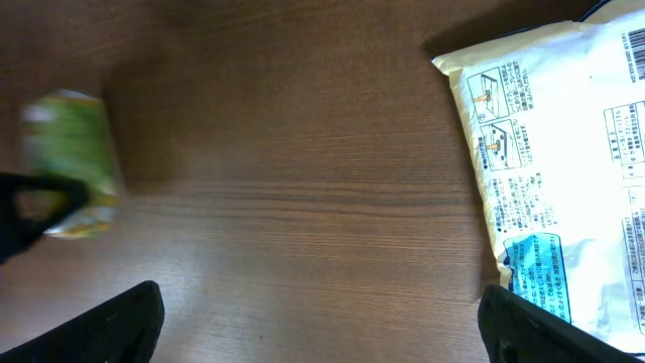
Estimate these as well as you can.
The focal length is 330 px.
Would a hand coming straight in from the left edge of the frame pass the white pack near <547, 84>'s horizontal position before reaching the green packet near <68, 144>'s?
Answer: no
If the white pack near <547, 84> swapped spots with whatever lies at the centre of the frame, would the centre item head left or right?
Answer: right
Would tapping the green packet near <68, 144> from the right move it closer to the middle of the image?
Answer: no
